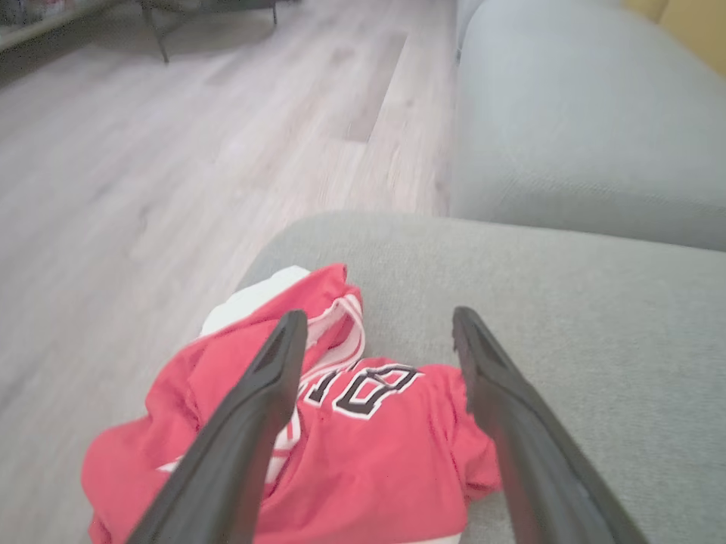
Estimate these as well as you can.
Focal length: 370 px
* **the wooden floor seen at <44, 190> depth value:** 103.4 centimetres
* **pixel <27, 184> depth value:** 105.2 centimetres
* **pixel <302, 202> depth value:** 101.3 centimetres
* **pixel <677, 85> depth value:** 65.7 centimetres
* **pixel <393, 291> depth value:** 30.9 centimetres
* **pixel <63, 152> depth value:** 116.9 centimetres
